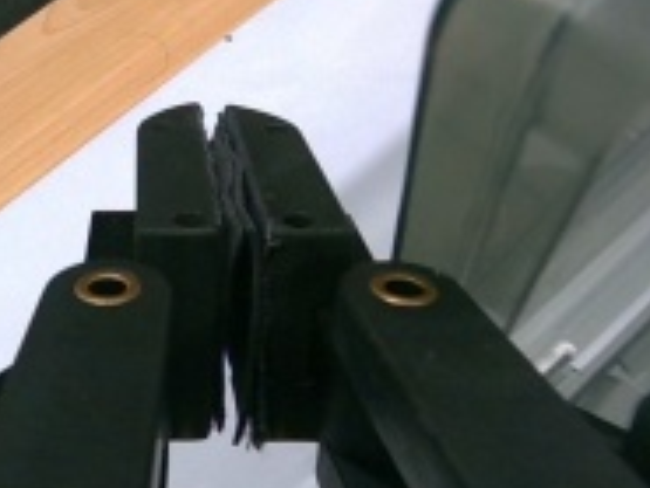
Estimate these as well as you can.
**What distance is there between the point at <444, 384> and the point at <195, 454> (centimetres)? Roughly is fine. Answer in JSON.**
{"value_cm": 15}

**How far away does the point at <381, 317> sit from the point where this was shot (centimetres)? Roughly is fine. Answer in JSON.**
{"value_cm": 8}

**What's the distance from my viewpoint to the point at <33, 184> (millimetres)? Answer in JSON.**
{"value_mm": 248}

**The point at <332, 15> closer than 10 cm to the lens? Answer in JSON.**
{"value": false}

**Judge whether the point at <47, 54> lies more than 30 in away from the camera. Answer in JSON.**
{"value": false}

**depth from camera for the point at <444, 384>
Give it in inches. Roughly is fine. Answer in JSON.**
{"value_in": 3}

